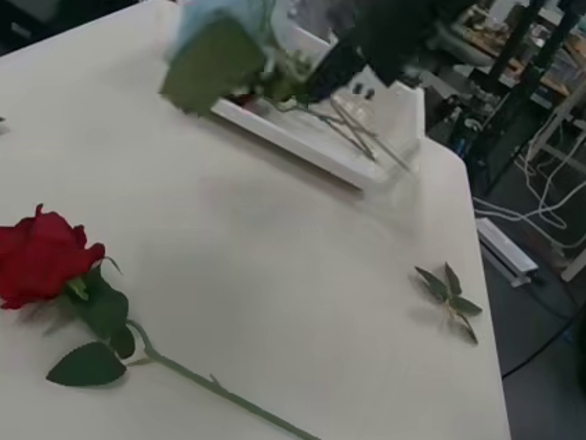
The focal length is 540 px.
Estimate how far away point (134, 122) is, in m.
0.71
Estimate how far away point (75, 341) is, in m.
0.43
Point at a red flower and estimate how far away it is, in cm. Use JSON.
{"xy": [39, 258], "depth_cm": 40.1}
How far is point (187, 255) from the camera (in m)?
0.57
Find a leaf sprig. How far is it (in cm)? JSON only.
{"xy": [452, 296], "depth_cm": 73.2}
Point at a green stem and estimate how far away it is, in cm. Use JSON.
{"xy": [148, 346], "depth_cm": 45.5}
